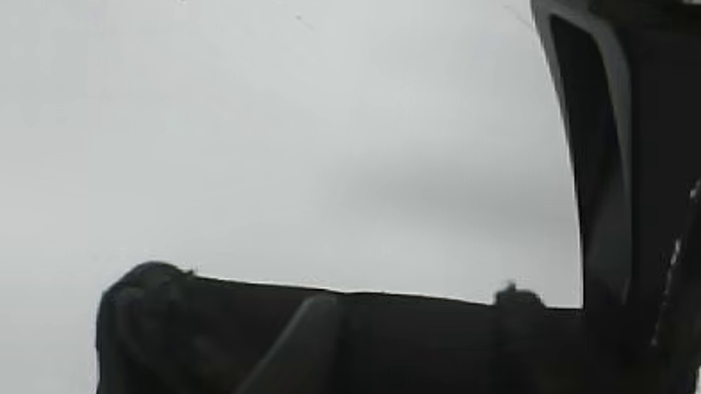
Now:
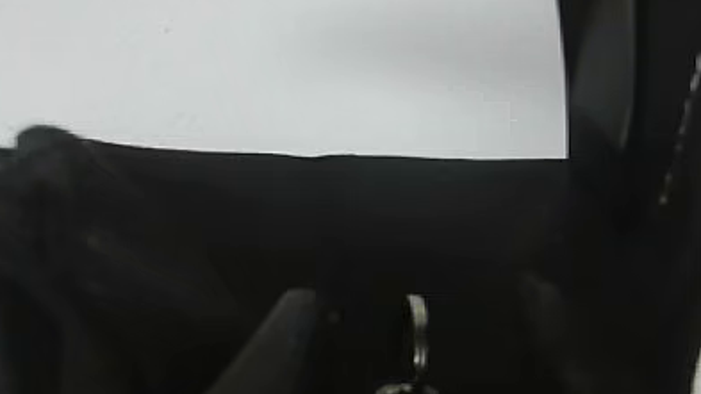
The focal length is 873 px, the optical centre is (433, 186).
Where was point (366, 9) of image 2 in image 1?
[407, 184]
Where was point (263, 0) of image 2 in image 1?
[323, 174]
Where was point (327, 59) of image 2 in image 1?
[373, 224]
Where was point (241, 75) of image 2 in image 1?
[301, 234]
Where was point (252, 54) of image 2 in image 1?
[311, 217]
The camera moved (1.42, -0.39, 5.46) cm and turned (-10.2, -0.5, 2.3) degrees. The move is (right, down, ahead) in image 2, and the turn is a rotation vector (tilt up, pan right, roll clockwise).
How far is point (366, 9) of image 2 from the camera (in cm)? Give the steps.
Match in image 1: (407, 184)
Lens distortion: small
With the camera's turn undone = (407, 184) rotated by (10.2, 0.5, -2.3) degrees = (411, 28)
Shift in x = 411 - 366 = 45 px
Pixels from centre = 411 - 433 = -22 px
Depth = (focal length × move right - pixels from centre × move ahead) / shift = (873 × 1.42 - (-22) × 5.46) / 45 = (1239.66 - (-120.12)) / 45 = 1359.78 / 45 = 30.2 cm
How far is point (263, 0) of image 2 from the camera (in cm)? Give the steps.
Match in image 1: (323, 174)
Lens distortion: small
With the camera's turn undone = (323, 174) rotated by (10.2, 0.5, -2.3) degrees = (325, 21)
Shift in x = 325 - 263 = 62 px
Pixels from centre = 325 - 433 = -108 px
Depth = (focal length × move right - pixels from centre × move ahead) / shift = (873 × 1.42 - (-108) × 5.46) / 62 = (1239.66 - (-589.68)) / 62 = 1829.34 / 62 = 29.5 cm
